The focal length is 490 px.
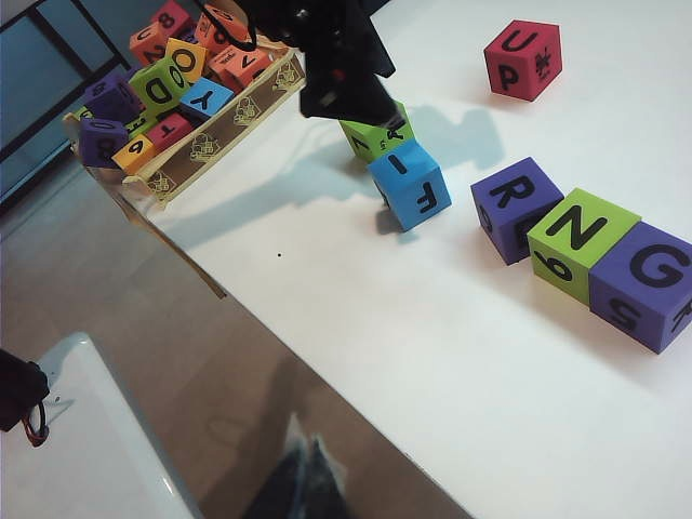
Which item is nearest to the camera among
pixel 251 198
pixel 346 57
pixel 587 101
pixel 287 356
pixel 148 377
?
pixel 346 57

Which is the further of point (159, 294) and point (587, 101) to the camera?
point (159, 294)

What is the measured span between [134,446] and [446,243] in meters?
0.325

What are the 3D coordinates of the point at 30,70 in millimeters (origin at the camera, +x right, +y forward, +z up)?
(-1575, 2410, 916)

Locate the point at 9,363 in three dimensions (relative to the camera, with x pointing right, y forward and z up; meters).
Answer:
(-0.326, 0.469, -0.101)

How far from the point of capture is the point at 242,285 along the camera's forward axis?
491 mm

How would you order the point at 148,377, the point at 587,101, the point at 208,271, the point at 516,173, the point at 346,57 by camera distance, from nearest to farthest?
1. the point at 346,57
2. the point at 516,173
3. the point at 587,101
4. the point at 208,271
5. the point at 148,377

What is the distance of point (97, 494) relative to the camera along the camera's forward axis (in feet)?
1.363

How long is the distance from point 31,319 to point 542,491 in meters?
2.188

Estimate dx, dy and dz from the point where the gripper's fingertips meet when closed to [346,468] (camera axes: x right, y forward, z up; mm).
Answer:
(-4, 1030, -444)

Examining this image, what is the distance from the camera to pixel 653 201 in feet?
1.227

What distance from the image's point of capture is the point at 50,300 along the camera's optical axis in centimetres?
200.6

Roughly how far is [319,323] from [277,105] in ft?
1.202

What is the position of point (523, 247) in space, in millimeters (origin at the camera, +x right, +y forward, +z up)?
(131, 376, 8)

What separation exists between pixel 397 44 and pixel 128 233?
1.747 metres

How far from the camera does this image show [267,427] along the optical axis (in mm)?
1266

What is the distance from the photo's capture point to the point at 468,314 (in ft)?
1.239

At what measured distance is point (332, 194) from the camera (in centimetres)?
52.1

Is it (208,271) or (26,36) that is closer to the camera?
(208,271)

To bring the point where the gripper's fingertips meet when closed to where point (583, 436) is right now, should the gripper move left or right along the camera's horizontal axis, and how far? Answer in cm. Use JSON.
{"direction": "right", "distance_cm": 14.9}

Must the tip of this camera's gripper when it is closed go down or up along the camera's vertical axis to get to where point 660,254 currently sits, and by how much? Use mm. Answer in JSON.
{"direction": "up", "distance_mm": 39}

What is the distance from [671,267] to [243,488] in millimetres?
1149

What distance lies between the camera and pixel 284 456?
1200 millimetres

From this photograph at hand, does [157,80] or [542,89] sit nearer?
[542,89]

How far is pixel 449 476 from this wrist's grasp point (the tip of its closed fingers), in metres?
0.252

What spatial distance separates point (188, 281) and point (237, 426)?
2.036ft

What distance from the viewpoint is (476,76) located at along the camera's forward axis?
54.5 cm
